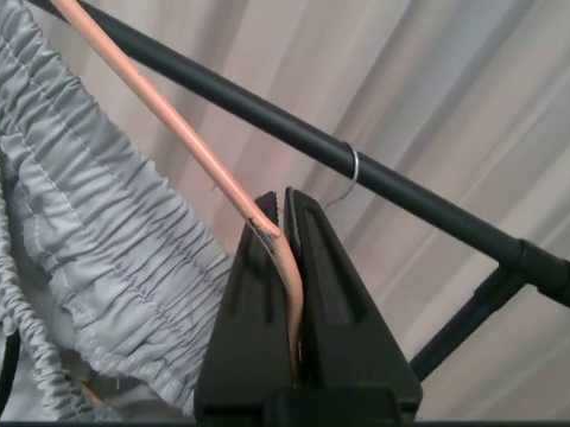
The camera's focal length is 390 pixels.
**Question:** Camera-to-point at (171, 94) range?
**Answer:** Close to 101.5 centimetres.

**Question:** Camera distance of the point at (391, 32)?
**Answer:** Roughly 90.5 centimetres from the viewpoint.

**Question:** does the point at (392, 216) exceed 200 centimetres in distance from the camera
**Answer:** No

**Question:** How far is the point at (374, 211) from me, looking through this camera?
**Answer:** I'd estimate 106.3 centimetres.

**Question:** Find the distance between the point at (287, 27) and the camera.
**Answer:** Its depth is about 94.9 centimetres.

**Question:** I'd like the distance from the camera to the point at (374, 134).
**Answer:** Approximately 100.1 centimetres.

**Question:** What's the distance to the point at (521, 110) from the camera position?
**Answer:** Roughly 93.0 centimetres from the viewpoint.

